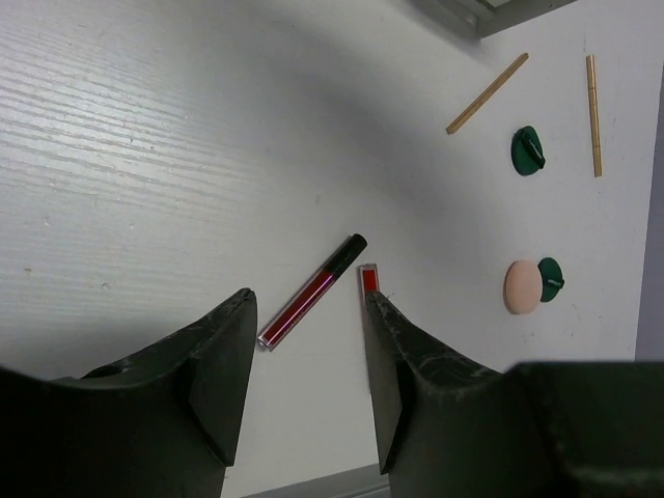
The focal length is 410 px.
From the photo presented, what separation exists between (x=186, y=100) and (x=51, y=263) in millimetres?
111

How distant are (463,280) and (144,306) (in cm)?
28.1

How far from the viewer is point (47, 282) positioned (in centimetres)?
19.6

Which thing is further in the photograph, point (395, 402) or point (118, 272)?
point (118, 272)

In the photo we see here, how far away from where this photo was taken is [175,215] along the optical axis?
0.23 meters

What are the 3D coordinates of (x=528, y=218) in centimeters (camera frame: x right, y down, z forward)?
(22.5, -3.8, 44.5)

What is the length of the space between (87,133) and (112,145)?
0.01 metres

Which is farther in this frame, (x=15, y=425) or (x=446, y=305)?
(x=446, y=305)

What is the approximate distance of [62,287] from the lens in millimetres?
200

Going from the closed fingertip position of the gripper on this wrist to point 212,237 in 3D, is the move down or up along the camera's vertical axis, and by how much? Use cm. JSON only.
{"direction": "up", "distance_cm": 2.6}

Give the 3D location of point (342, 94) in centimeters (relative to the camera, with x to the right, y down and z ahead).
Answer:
(1.3, -11.4, 29.2)

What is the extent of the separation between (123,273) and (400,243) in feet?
0.68

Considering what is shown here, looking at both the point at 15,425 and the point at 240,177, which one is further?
the point at 240,177

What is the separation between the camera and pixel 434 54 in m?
0.34

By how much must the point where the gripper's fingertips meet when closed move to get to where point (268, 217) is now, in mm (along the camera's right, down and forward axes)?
(-31, -40, 114)

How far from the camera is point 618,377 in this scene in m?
0.03

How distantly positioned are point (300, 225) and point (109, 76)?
0.452 feet

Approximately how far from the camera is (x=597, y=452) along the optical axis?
30mm

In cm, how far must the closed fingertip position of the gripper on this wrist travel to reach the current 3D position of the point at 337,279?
14.0

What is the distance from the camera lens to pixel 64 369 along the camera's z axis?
203 mm

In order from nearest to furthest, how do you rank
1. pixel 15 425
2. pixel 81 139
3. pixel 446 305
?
pixel 15 425, pixel 81 139, pixel 446 305

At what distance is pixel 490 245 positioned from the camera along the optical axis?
1.332ft

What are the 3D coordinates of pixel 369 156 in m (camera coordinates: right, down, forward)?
(0.035, -0.074, 0.310)

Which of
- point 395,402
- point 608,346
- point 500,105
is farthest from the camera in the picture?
point 608,346

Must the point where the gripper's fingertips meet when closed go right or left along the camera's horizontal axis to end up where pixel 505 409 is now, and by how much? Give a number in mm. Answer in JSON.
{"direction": "right", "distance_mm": 23}

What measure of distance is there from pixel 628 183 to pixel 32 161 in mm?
725

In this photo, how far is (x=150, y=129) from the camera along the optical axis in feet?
0.72
